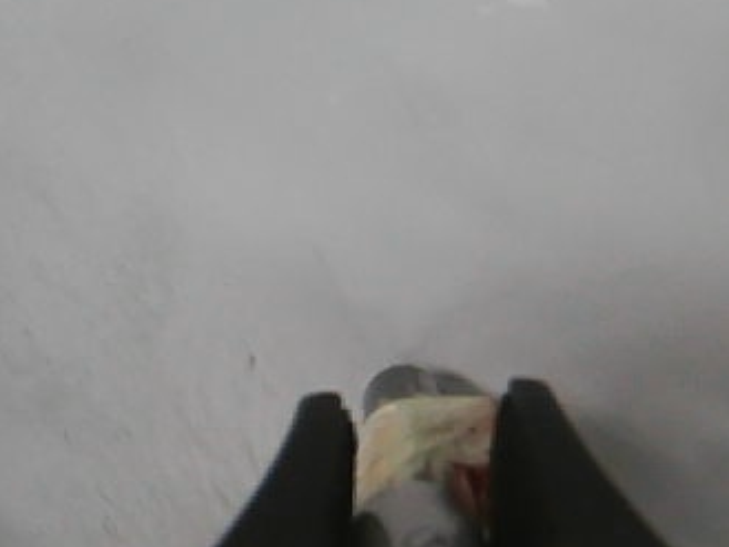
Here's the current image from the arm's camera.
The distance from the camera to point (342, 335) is 8.7 in.
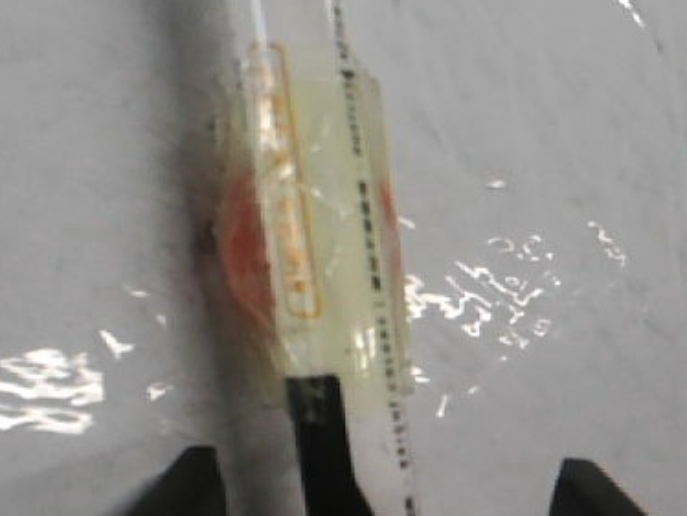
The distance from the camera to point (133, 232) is 4.6 in.
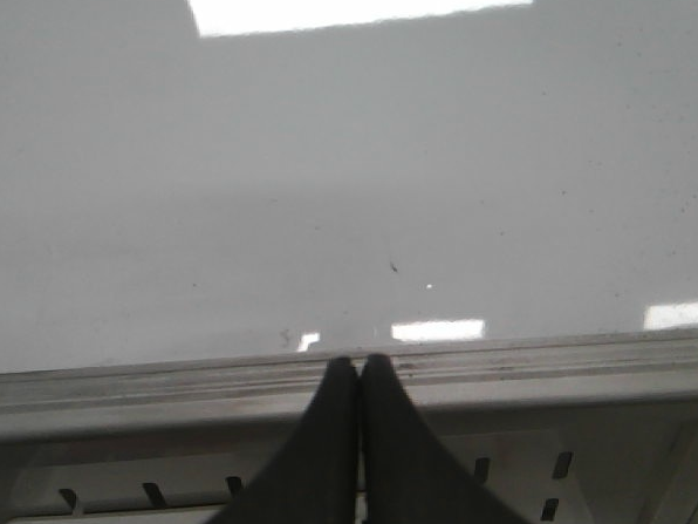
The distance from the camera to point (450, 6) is 7.3 in.
